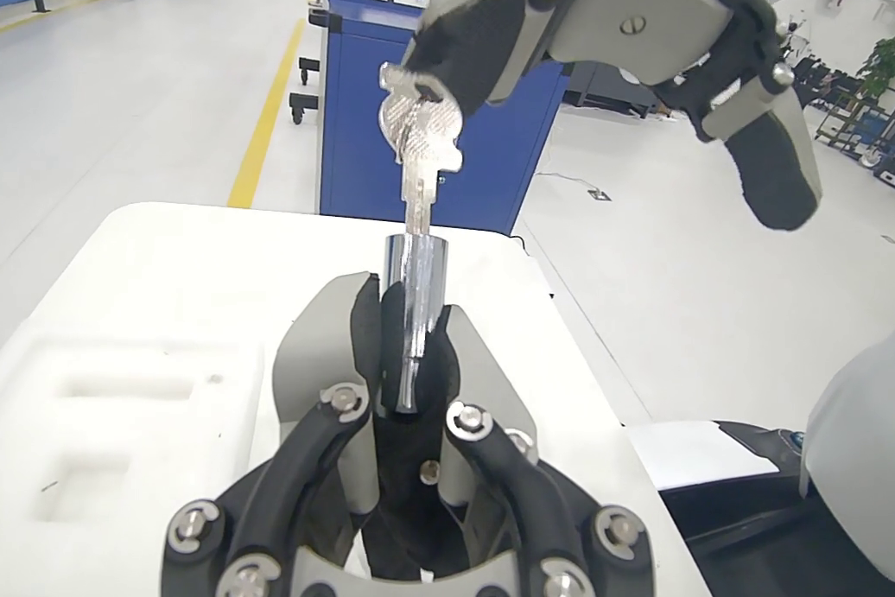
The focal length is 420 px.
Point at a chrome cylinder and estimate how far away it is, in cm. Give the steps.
Position in the image: (415, 257)
Opposite edges: (408, 413), (417, 234)
Apparent span = sqrt((417 - 408)**2 + (413 - 234)**2) = 179 px
Physical span ~ 4.9 cm
Depth = focal length * physical span / apparent span = 420 * 4.9 / 179 = 11.5 cm
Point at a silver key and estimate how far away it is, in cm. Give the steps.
Position in the image: (422, 127)
Opposite edges: (392, 148), (459, 149)
Apparent span = sqrt((459 - 392)**2 + (149 - 148)**2) = 67 px
Physical span ~ 2.2 cm
Depth = focal length * physical span / apparent span = 420 * 2.2 / 67 = 13.8 cm
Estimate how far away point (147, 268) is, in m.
0.478
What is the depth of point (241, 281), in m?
0.492
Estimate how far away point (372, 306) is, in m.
0.116
